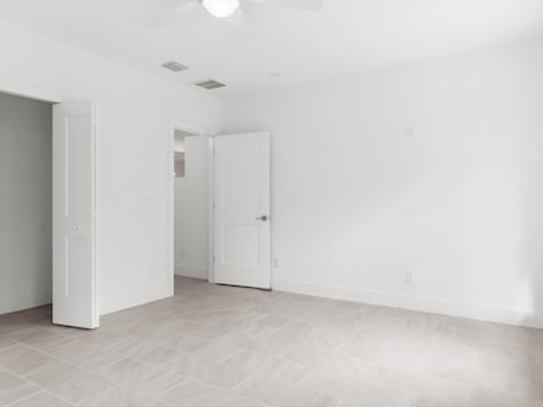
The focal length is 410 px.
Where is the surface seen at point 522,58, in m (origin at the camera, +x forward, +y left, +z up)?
(4.18, -2.48, 1.44)

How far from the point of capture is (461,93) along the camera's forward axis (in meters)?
4.49

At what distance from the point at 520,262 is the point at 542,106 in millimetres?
1539

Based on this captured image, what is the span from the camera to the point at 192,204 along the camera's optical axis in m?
6.73

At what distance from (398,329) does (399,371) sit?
3.41ft

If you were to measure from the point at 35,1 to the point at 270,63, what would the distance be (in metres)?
2.38

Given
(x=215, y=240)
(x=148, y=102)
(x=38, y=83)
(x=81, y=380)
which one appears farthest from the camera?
(x=215, y=240)

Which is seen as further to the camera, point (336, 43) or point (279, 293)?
point (279, 293)

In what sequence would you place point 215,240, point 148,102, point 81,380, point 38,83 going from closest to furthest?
1. point 81,380
2. point 38,83
3. point 148,102
4. point 215,240

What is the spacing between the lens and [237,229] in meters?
5.85

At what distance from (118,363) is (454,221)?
3.61m

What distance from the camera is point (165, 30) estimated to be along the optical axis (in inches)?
146

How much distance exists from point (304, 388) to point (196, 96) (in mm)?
4228

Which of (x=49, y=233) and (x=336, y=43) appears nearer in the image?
(x=336, y=43)

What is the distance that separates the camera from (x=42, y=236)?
4871mm

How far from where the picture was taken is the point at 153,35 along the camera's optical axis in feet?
12.6

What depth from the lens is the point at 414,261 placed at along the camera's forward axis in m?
4.74

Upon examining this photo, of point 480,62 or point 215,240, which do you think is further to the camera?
point 215,240

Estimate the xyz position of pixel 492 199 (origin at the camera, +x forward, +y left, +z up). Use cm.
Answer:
(434, -227, 4)

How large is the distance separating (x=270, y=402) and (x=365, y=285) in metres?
2.77

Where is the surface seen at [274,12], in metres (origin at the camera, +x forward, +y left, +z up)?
(3.37, -0.01, 1.58)

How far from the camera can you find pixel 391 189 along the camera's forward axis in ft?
16.0

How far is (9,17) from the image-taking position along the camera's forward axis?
3381 millimetres
